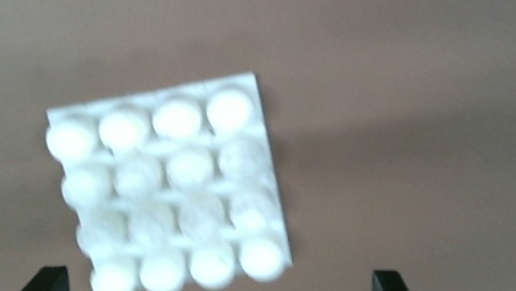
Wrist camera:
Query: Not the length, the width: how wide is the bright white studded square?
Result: About 126 mm
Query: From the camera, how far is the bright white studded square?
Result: About 319 mm
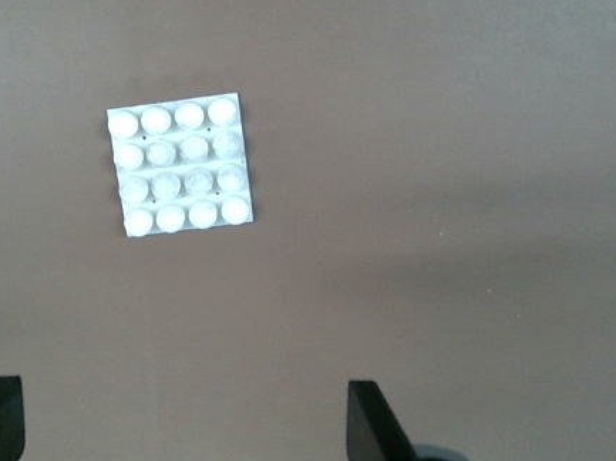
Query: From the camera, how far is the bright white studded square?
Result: About 533 mm
